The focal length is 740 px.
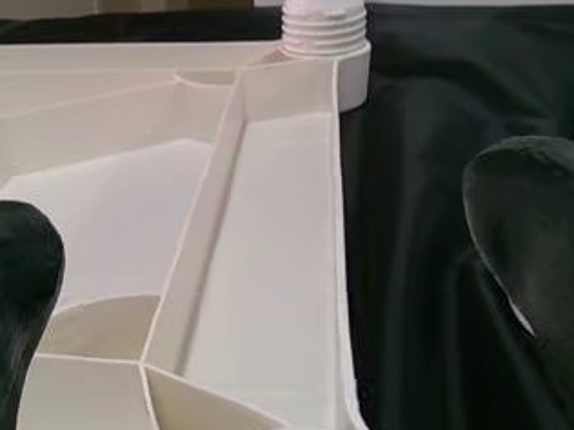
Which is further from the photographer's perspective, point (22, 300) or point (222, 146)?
point (222, 146)

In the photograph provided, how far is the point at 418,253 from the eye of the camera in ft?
0.942

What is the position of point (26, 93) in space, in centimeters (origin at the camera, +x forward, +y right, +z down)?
(39.9, -14.7, -6.8)

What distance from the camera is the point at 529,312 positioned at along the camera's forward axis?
0.306ft

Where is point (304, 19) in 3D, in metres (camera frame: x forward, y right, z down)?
(0.410, 0.010, -0.111)

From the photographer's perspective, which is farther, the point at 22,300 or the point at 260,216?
the point at 260,216

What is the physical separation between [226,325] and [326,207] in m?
0.085

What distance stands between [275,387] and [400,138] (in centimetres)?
21.3

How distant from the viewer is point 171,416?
0.169 m

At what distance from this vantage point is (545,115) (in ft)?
1.336

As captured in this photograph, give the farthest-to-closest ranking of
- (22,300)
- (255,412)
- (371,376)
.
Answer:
1. (371,376)
2. (255,412)
3. (22,300)

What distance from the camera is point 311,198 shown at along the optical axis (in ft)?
1.008

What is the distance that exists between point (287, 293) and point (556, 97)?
260 mm

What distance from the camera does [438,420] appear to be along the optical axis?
210mm

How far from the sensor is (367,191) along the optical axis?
0.337 m

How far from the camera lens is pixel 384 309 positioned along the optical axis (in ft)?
0.834

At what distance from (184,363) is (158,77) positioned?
0.225 meters

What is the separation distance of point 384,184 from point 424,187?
0.018m

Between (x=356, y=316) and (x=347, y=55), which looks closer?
(x=356, y=316)

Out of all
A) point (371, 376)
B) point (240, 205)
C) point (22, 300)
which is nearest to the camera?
point (22, 300)

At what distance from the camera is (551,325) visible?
0.286 feet

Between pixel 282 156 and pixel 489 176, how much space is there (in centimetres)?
25.8

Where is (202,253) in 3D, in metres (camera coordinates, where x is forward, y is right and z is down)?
(0.261, -0.030, 0.013)
